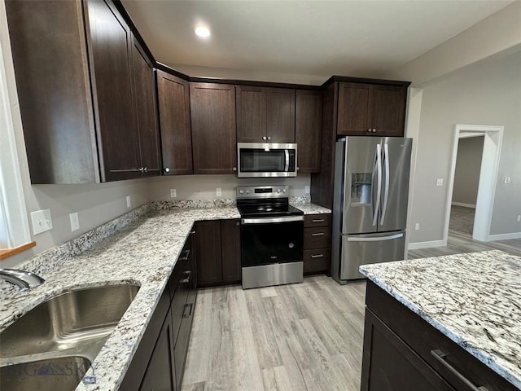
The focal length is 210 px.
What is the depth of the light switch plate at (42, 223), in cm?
108.3
